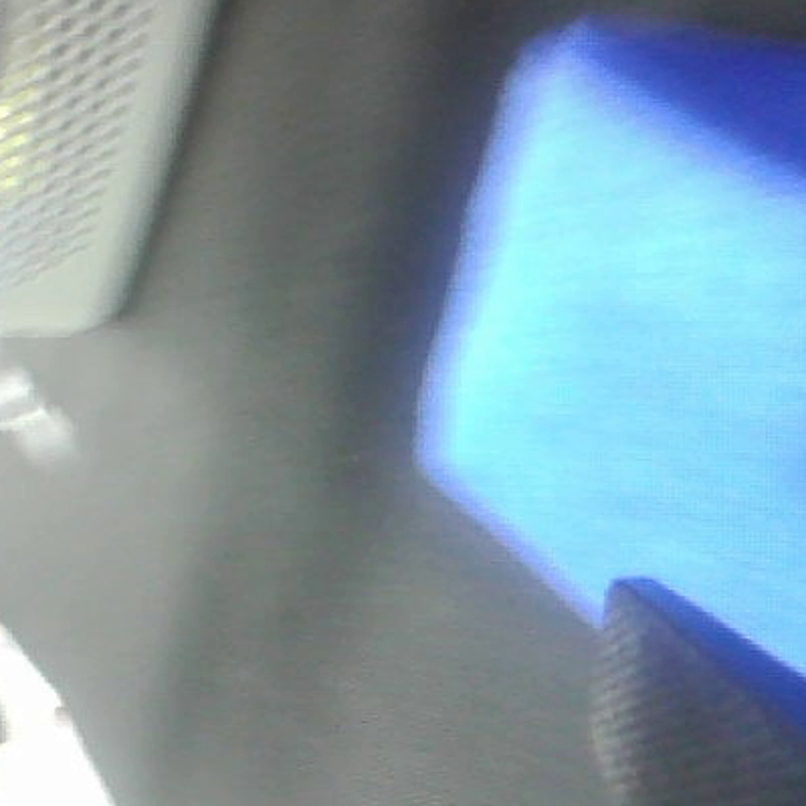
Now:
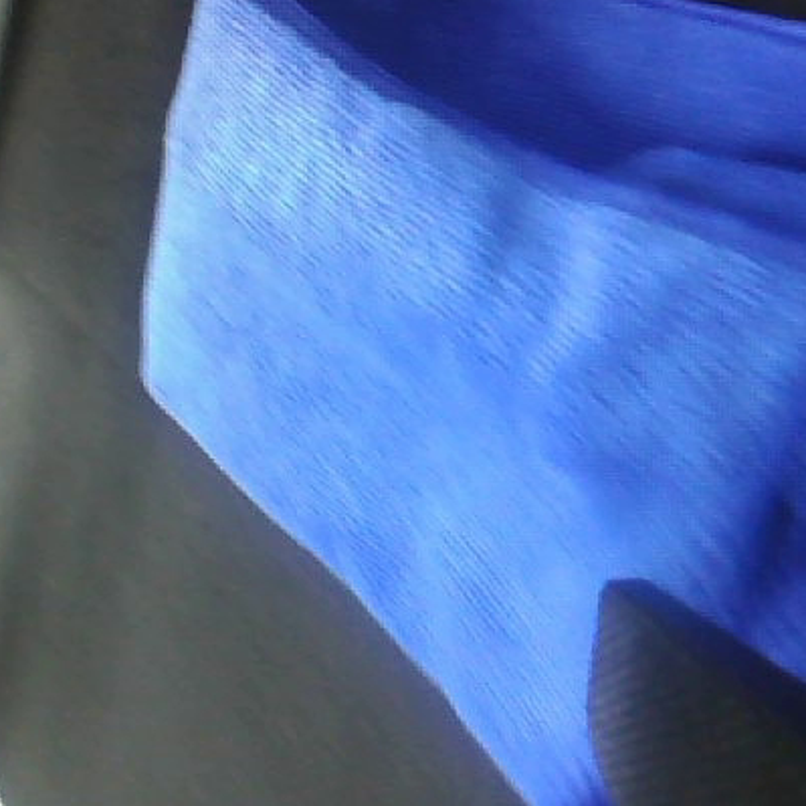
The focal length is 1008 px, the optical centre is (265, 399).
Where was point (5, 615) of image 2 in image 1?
[163, 701]
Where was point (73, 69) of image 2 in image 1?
[275, 144]
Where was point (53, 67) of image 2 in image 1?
[247, 141]
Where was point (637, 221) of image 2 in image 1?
out of view
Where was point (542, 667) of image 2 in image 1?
out of view
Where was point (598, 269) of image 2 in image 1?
out of view
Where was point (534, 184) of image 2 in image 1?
out of view
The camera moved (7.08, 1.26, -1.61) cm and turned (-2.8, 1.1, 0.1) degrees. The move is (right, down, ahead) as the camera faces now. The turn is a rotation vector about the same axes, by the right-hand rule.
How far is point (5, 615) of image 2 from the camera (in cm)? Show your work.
Match in image 1: (163, 701)
Lens distortion: small
Corrected for the turn = (163, 701) rotated by (2.8, -1.1, -0.1) degrees = (145, 649)
Disparity in x = 145 − 5 = 140 px
Pixels from centre = 145 − 265 = -120 px
Depth = (focal length × move right − pixels from centre × move ahead) / disparity = (1008 × 7.08 − (-120) × (-1.61)) / 140 = (7136.64 − 193.2) / 140 = 6943.44 / 140 = 49.6 cm
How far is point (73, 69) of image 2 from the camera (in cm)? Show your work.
Match in image 1: (275, 144)
Lens distortion: small
Corrected for the turn = (275, 144) rotated by (2.8, -1.1, -0.1) degrees = (255, 91)
Disparity in x = 255 − 73 = 182 px
Pixels from centre = 255 − 265 = -10 px
Depth = (focal length × move right − pixels from centre × move ahead) / disparity = (1008 × 7.08 − (-10) × (-1.61)) / 182 = (7136.64 − 16.1) / 182 = 7120.54 / 182 = 39.1 cm
